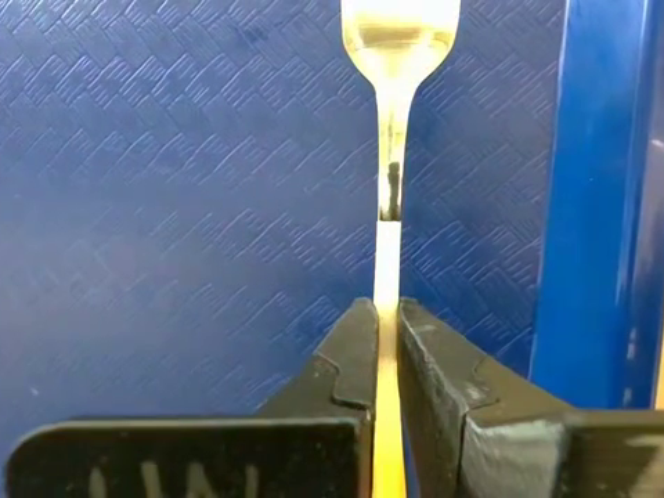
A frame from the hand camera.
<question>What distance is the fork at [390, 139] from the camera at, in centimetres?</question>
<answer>10.3 centimeters.</answer>
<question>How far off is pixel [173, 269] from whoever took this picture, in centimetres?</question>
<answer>Roughly 13.9 centimeters.</answer>
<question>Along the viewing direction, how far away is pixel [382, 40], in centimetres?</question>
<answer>About 10.0 centimeters from the camera.</answer>
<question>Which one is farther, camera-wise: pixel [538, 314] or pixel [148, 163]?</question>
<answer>I'd go with pixel [148, 163].</answer>
